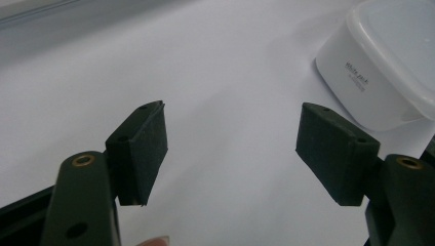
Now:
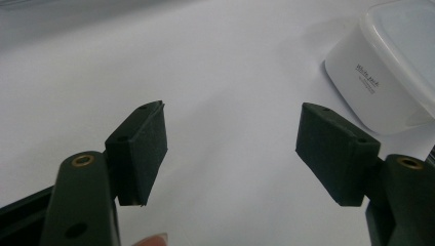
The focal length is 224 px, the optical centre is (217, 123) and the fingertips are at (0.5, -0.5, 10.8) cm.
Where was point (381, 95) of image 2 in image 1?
[371, 93]
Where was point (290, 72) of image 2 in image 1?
[282, 72]
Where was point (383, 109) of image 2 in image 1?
[374, 106]
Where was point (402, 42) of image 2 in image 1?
[390, 38]
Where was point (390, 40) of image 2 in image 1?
[377, 37]
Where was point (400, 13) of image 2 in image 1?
[388, 8]
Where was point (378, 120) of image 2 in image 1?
[369, 117]
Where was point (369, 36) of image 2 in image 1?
[356, 34]
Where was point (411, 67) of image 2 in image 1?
[399, 64]
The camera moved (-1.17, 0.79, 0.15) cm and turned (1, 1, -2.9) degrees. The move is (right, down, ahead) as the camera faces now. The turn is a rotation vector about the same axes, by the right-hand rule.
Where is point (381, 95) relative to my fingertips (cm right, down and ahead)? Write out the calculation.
Same point in image 1: (371, 93)
Lens distortion: small
Without the rotation = (371, 93) rotated by (-1, -1, 2.9) degrees = (366, 105)
Shift in x = 366 - 381 = -15 px
Pixels from centre = 366 - 217 = 149 px
Depth = (focal length * move right - pixels from centre * move ahead) / shift = (224 * (-1.17) - 149 * 0.15) / (-15) = (-262.08 - 22.35) / (-15) = -284.43 / (-15) = 19.0 cm
Right of the camera: about 14.1 cm
Down from the camera: about -2.3 cm
Offset = (right, down, depth) - fingertips = (14.1, -2.3, 19.0) - (0.5, -0.5, 10.8) = (13.6, -1.8, 8.2) cm
If I closed now, would that point be between the fingertips? no
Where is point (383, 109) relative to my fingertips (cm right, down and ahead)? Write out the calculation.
Same point in image 1: (374, 106)
Lens distortion: small
Without the rotation = (374, 106) rotated by (-1, -1, 2.9) degrees = (369, 118)
Shift in x = 369 - 383 = -14 px
Pixels from centre = 369 - 217 = 152 px
Depth = (focal length * move right - pixels from centre * move ahead) / shift = (224 * (-1.17) - 152 * 0.15) / (-14) = (-262.08 - 22.8) / (-14) = -284.88 / (-14) = 20.3 cm
Right of the camera: about 15.2 cm
Down from the camera: about -1.3 cm
Offset = (right, down, depth) - fingertips = (15.2, -1.3, 20.3) - (0.5, -0.5, 10.8) = (14.7, -0.8, 9.5) cm
If I closed now, would that point be between the fingertips? no
